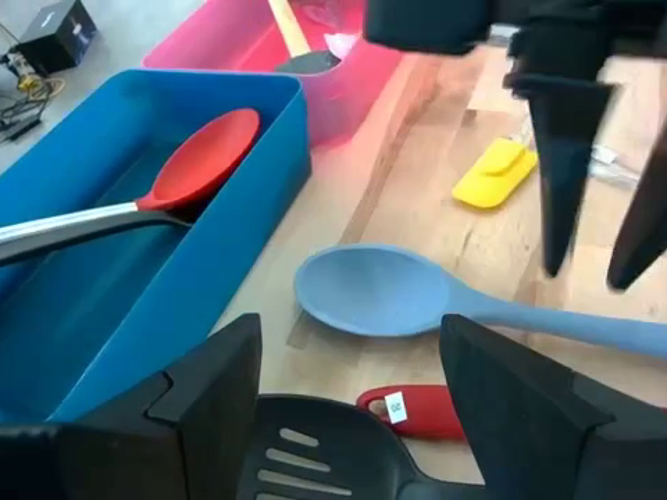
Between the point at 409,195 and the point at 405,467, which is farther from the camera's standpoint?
the point at 409,195

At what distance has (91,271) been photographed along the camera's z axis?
1.043 feet

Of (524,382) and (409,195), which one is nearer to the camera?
(524,382)

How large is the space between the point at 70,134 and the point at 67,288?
0.12 metres

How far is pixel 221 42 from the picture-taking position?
1.443 feet

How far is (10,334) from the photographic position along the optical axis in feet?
0.98

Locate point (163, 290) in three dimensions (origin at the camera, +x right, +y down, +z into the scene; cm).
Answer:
(-8.3, 2.0, 21.4)

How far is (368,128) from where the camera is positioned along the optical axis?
355mm

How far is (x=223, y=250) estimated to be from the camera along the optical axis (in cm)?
25.4

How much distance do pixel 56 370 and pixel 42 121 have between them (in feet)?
8.47

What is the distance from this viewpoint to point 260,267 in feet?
0.95

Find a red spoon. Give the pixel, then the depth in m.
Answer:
(203,153), 0.326 m

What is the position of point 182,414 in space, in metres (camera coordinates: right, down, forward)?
(-0.020, 0.022, 0.060)

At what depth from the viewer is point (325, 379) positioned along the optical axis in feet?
0.77

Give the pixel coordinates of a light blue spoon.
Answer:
(377, 289)

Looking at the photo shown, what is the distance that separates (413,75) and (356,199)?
0.480 feet

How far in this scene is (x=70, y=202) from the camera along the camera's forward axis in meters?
0.34

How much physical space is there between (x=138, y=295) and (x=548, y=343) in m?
0.25

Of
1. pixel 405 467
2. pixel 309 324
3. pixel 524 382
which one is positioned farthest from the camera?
pixel 309 324
